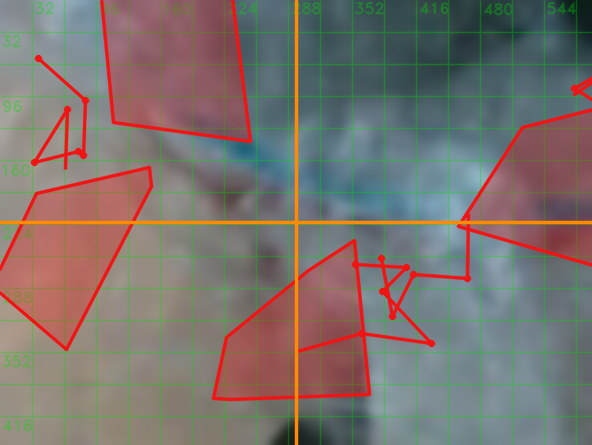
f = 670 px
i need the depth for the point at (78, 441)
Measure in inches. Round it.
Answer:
6 in.
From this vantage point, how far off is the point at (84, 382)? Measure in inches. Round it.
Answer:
6 in.
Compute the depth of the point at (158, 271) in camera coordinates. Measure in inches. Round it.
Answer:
7 in.
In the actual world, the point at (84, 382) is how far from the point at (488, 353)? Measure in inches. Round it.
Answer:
4 in.
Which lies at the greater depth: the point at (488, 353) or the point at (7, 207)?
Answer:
The point at (7, 207).
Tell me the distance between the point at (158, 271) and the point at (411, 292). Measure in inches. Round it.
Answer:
4 in.
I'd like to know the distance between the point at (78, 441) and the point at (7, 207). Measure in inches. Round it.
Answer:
3 in.
